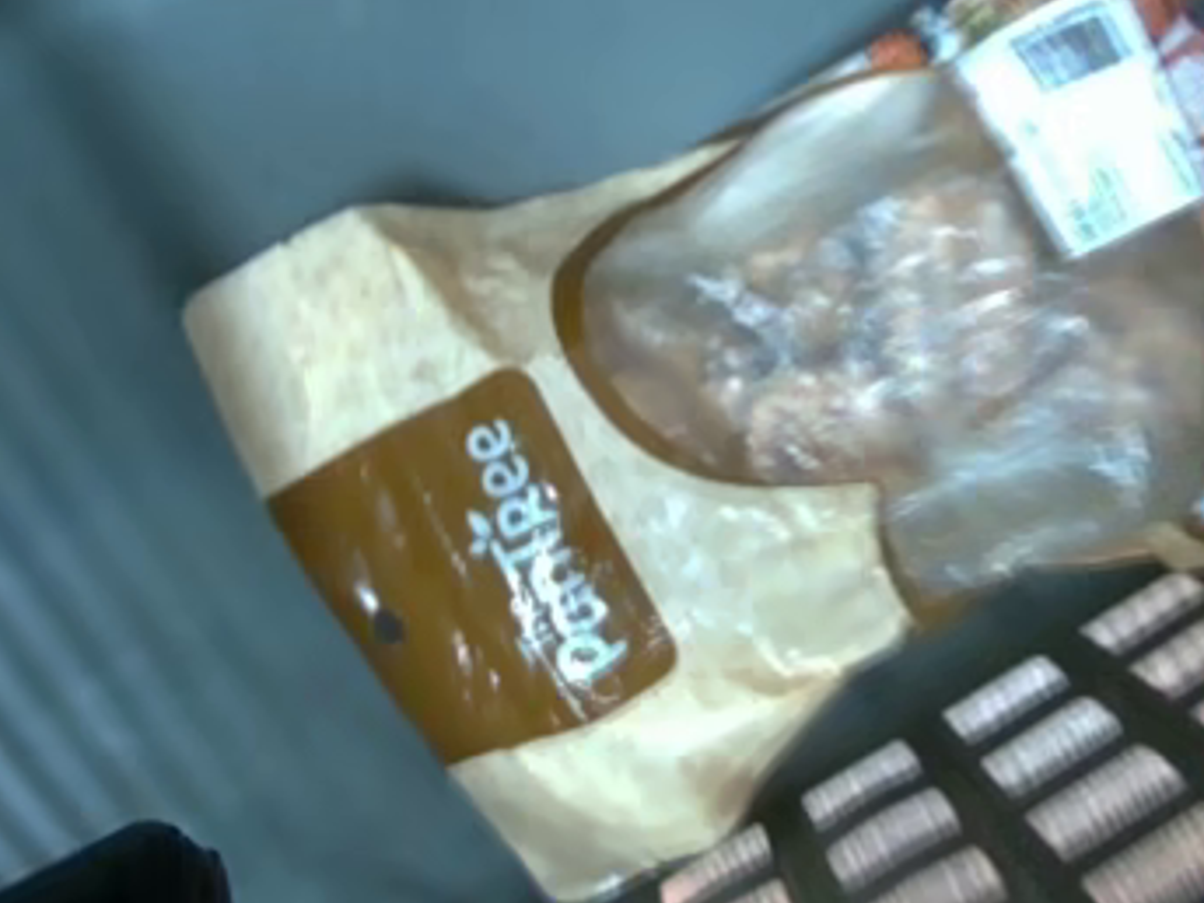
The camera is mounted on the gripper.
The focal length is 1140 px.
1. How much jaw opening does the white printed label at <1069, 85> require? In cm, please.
I'd estimate 3.3 cm.
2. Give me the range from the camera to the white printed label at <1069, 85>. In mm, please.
Roughly 216 mm from the viewpoint.
